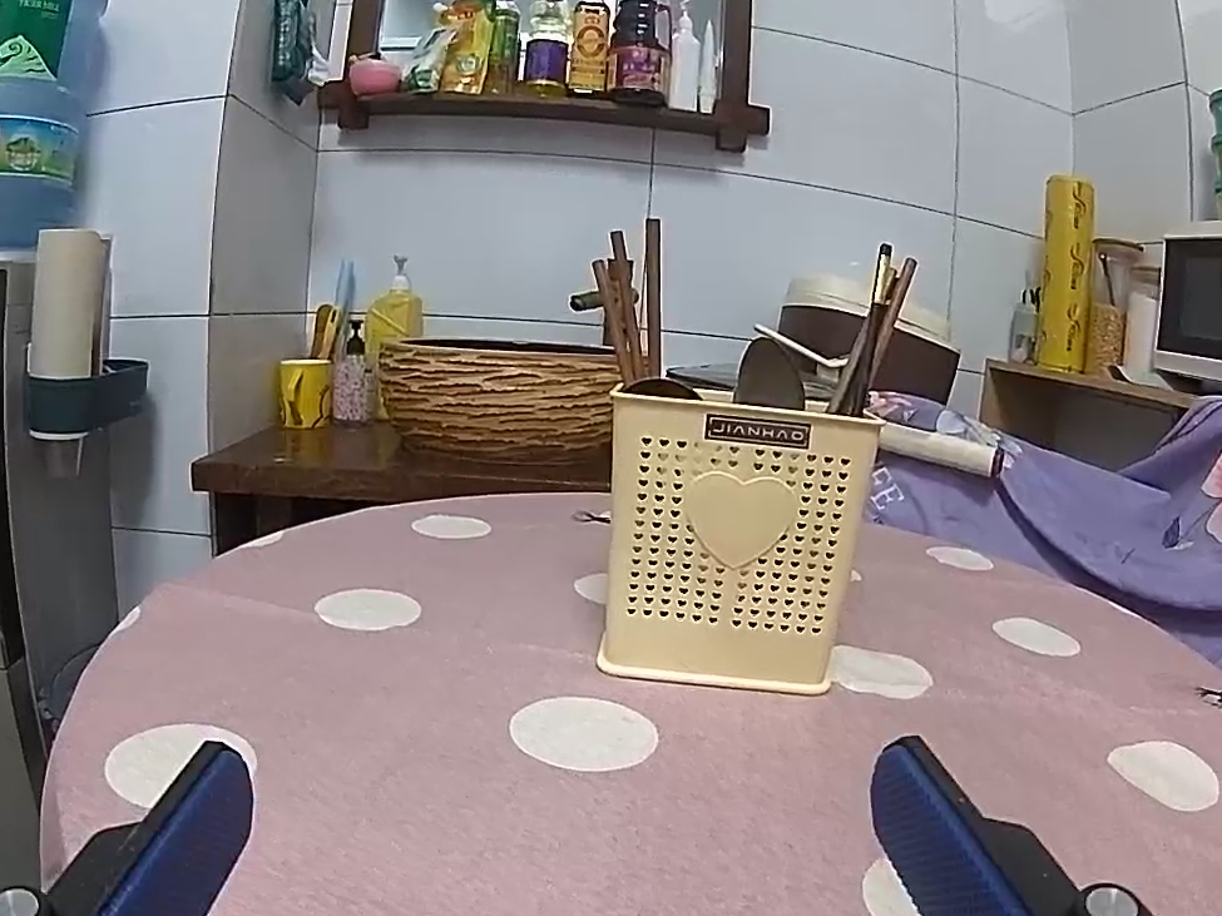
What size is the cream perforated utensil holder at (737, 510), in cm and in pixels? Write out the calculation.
Real size ≈ 12.9 cm
Opposite edges: (612, 533), (853, 557)
Size in pixels = sqrt((853 - 612)^2 + (557 - 533)^2) = 242 px
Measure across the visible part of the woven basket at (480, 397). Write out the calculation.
Real size ≈ 14.3 cm
Opposite edges: (493, 457), (500, 341)
Size in pixels = sqrt((500 - 493)^2 + (457 - 341)^2) = 116 px
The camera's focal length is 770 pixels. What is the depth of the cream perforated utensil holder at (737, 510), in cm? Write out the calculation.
Depth = focal length * real size / size in pixels = 770 * 12.9 / 242 = 41.0 cm
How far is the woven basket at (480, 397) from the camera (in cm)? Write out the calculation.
Depth = focal length * real size / size in pixels = 770 * 14.3 / 116 = 94.9 cm
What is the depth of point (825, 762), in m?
0.341
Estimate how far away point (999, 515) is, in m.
0.836
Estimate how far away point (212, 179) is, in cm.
86.0
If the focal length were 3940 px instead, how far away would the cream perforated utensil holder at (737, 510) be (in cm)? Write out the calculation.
Depth = focal length * real size / size in pixels = 3940 * 12.9 / 242 = 210.0 cm
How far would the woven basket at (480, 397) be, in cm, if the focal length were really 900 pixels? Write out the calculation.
Depth = focal length * real size / size in pixels = 900 * 14.3 / 116 = 110.9 cm
